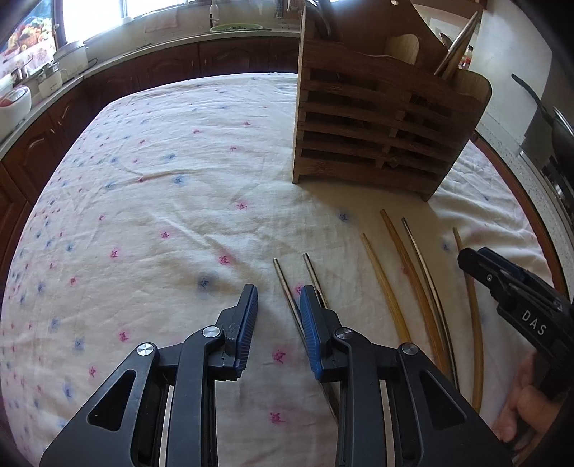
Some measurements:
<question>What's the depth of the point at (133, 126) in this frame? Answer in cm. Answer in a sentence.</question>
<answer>From the viewpoint of this photo, the point at (133, 126) is 23.7 cm away.</answer>
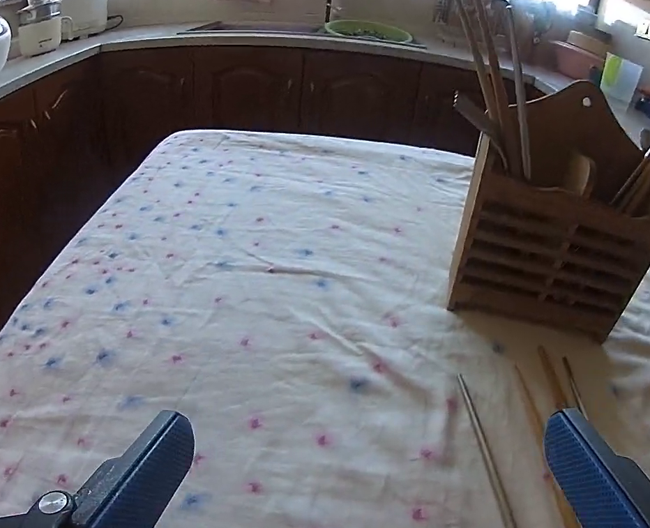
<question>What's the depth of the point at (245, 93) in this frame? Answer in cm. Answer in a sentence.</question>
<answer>From the viewpoint of this photo, the point at (245, 93) is 126.8 cm away.</answer>
